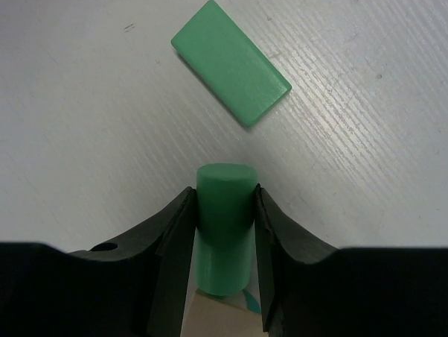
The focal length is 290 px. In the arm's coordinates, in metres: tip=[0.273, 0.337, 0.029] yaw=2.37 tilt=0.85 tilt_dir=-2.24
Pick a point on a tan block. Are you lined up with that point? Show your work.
Tan block: pixel (212, 318)
Where the gripper would land if lowered vertically: (226, 195)
Offset right in the image: about -0.005 m
Offset up in the image: about -0.061 m
Image right, in the arm's axes = (cos(yaw), sin(yaw)) = (cos(2.37), sin(2.37)) = (-0.717, 0.697)
Image up, in the arm's axes = (-sin(yaw), cos(yaw)) = (-0.697, -0.717)
Move = offset right * image right + offset up * image up = -0.005 * (-0.717, 0.697) + (-0.061) * (-0.697, -0.717) = (0.046, 0.040) m
Goal = tip + move = (0.273, 0.337) + (0.046, 0.040) = (0.319, 0.377) m
Length of the move = sqrt(0.046^2 + 0.040^2) = 0.061 m
Lined up (within 0.02 m)? 0.061 >= 0.02, so no
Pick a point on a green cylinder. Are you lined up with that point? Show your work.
Green cylinder: pixel (225, 232)
Where the gripper would land if lowered vertically: (226, 195)
Offset right in the image: about 0.002 m
Offset up in the image: about -0.015 m
Image right, in the arm's axes = (cos(yaw), sin(yaw)) = (cos(2.37), sin(2.37)) = (-0.717, 0.697)
Image up, in the arm's axes = (-sin(yaw), cos(yaw)) = (-0.697, -0.717)
Move = offset right * image right + offset up * image up = 0.002 * (-0.717, 0.697) + (-0.015) * (-0.697, -0.717) = (0.009, 0.012) m
Goal = tip + move = (0.273, 0.337) + (0.009, 0.012) = (0.282, 0.349) m
Length of the move = sqrt(0.009^2 + 0.012^2) = 0.015 m
Lined up (within 0.02 m)? 0.015 < 0.02, so yes
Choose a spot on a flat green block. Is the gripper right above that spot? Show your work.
Flat green block: pixel (231, 63)
Where the gripper would land if lowered vertically: (226, 195)
Offset right in the image: about 0.002 m
Offset up in the image: about 0.066 m
Image right, in the arm's axes = (cos(yaw), sin(yaw)) = (cos(2.37), sin(2.37)) = (-0.717, 0.697)
Image up, in the arm's axes = (-sin(yaw), cos(yaw)) = (-0.697, -0.717)
Move = offset right * image right + offset up * image up = 0.002 * (-0.717, 0.697) + 0.066 * (-0.697, -0.717) = (-0.047, -0.046) m
Goal = tip + move = (0.273, 0.337) + (-0.047, -0.046) = (0.226, 0.291) m
Length of the move = sqrt((-0.047)^2 + (-0.046)^2) = 0.066 m
Lined up (within 0.02 m)? 0.066 >= 0.02, so no
